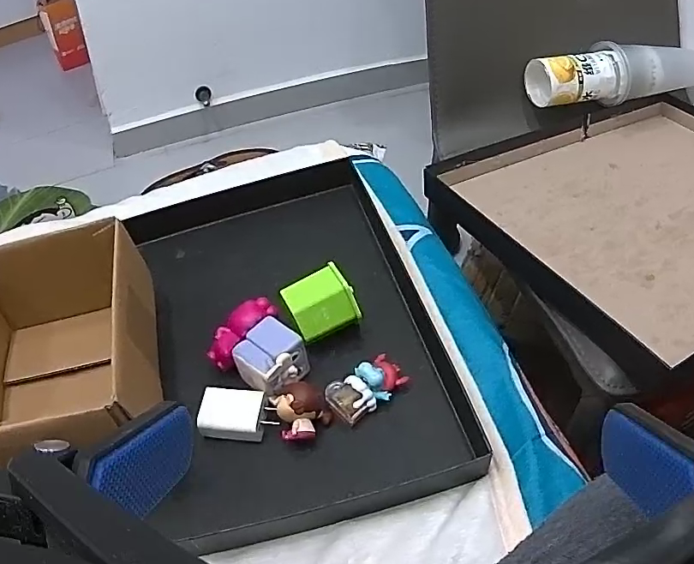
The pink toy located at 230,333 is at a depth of 20.1 inches.
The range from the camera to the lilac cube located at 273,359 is 18.5 inches.
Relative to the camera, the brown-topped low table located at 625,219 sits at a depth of 24.8 inches.
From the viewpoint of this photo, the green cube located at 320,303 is 19.6 inches away.
